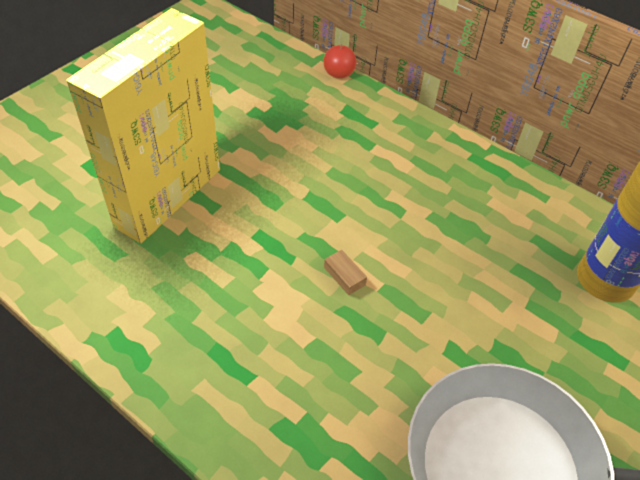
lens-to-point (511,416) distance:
84 centimetres
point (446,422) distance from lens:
84 centimetres
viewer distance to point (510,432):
83 centimetres
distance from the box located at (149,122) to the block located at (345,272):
34 centimetres
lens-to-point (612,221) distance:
89 centimetres
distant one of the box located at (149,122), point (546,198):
point (546,198)
